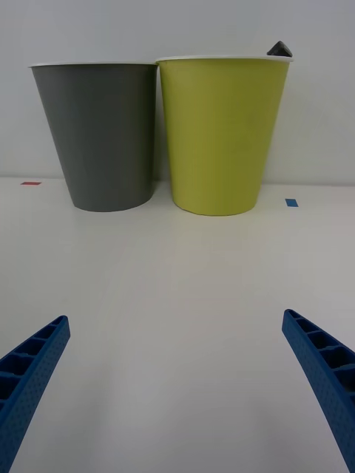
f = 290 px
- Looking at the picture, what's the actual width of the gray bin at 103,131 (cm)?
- Around 16.4 cm across.
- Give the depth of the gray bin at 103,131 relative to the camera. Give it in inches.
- Around 17.3 in.
